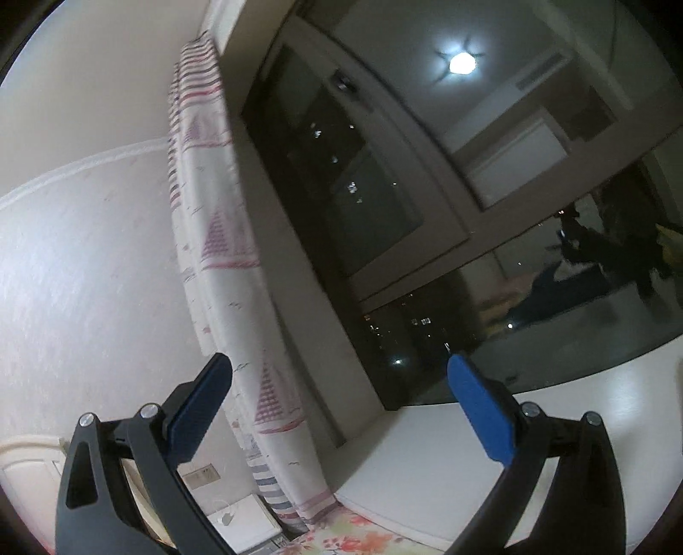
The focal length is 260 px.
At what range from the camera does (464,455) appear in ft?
1.421

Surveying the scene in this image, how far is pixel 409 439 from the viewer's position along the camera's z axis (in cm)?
63.2

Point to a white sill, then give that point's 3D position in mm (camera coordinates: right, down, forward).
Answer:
(427, 461), at (204, 424, 491)

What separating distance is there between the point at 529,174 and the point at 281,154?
92.3 centimetres

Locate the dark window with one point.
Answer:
[342, 192]

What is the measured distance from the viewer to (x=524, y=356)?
50.5 cm

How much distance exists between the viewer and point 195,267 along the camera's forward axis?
1.895ft

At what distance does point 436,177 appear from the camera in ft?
1.793

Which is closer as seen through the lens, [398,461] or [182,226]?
[398,461]

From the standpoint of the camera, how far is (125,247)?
3.488ft

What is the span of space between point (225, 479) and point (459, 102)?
1626 mm

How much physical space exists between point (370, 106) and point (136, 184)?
1.466 metres

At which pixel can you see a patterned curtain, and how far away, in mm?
(222,255), 561 mm

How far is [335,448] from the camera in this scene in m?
0.770

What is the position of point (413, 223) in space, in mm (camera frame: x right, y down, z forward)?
(187, -144, 649)

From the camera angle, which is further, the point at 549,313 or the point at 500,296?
the point at 500,296

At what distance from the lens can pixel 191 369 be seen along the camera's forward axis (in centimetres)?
105.4

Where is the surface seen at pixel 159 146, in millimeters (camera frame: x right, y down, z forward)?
(-1262, -935, 1345)

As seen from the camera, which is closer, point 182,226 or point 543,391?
point 543,391

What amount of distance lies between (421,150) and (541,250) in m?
0.354
